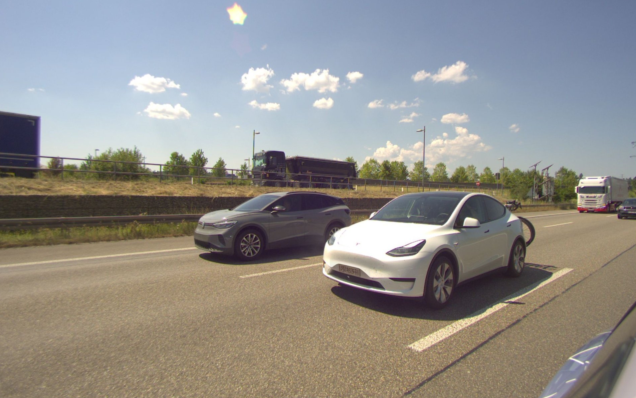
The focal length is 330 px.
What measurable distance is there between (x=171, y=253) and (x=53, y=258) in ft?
8.34

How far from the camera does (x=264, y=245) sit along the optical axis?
25.9 feet

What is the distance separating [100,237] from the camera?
10.7 meters

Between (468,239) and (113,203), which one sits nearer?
(468,239)

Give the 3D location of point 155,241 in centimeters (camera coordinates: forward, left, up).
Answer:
(1081, 533, -134)

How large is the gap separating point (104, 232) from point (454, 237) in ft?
36.1

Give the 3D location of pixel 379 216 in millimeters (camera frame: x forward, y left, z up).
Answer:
(6183, -1147, -311)

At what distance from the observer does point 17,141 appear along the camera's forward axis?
18.4 metres

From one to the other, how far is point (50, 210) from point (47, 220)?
2.94 metres

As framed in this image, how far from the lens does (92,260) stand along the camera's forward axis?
25.1ft

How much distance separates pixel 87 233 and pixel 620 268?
47.1 feet

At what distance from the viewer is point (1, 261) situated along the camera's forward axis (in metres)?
7.38

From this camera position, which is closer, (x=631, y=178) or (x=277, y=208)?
(x=277, y=208)

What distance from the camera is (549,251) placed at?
9.21 meters

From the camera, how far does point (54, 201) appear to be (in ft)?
40.6

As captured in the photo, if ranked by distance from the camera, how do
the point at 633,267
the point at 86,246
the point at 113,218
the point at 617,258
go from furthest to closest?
the point at 113,218, the point at 86,246, the point at 617,258, the point at 633,267

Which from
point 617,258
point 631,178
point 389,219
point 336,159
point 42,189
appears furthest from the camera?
point 631,178

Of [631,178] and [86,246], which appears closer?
[86,246]

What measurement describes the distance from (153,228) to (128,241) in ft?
3.83

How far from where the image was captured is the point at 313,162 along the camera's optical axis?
31.3 metres

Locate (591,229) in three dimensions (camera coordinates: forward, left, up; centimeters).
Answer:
(1604, -1309, -139)

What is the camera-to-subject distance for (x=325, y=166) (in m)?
32.4

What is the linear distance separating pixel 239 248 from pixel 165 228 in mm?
6068
